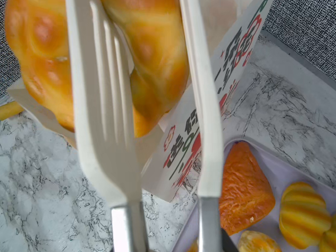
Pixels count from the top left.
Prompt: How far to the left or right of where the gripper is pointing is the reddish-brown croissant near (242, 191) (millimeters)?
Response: 107 millimeters right.

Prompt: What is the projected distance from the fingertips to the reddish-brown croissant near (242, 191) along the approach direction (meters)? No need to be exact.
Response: 0.17 meters.

